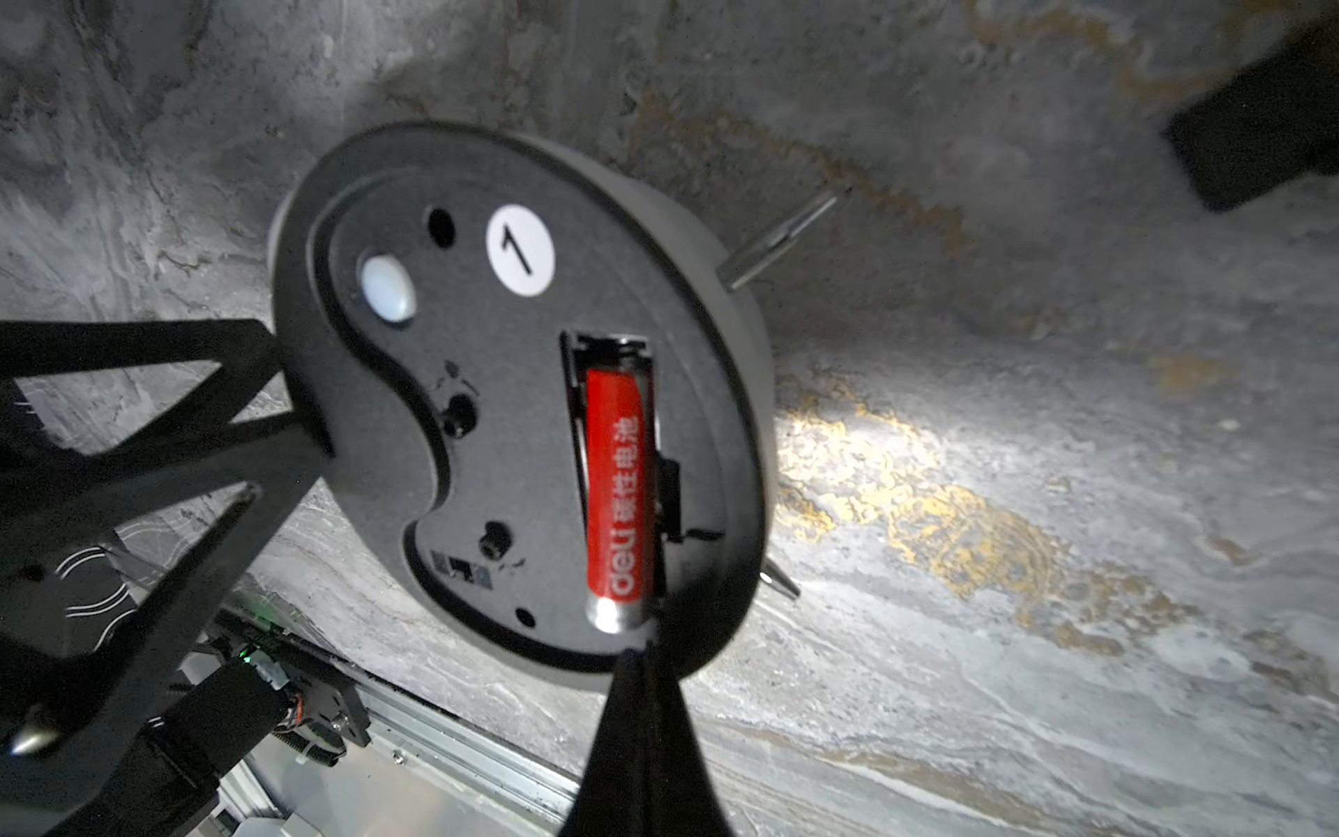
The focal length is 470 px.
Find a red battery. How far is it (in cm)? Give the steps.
Position in the image: (621, 495)
Endpoints: (619, 369), (621, 631)
Size in pixels = √((621 - 619)² + (631 - 369)²) = 262 px
Physical size ≈ 4.8 cm
Depth = focal length · physical size / size in pixels = 470 · 4.8 / 262 = 8.6 cm
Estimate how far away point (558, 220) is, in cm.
6.9
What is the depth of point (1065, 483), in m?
0.103
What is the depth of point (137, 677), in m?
0.095
